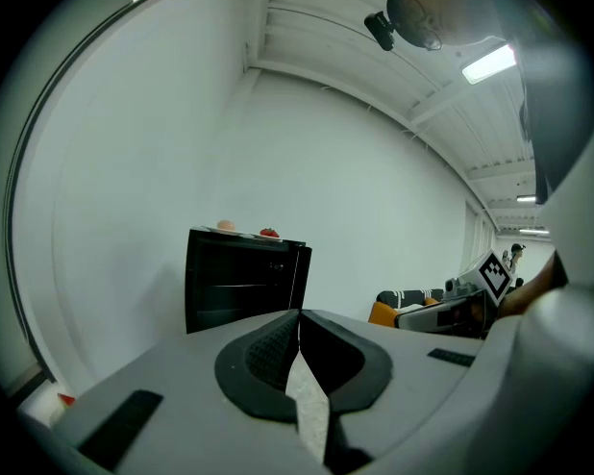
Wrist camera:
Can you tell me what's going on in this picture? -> A fisheye view past a gripper shows a pale-walled room with a low cabinet-like unit holding a couple of items on top, and people at the right.
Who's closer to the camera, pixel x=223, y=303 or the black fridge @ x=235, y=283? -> The black fridge @ x=235, y=283.
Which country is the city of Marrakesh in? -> Marrakesh is in Morocco.
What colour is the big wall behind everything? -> White
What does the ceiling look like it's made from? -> Corrugated metal panels
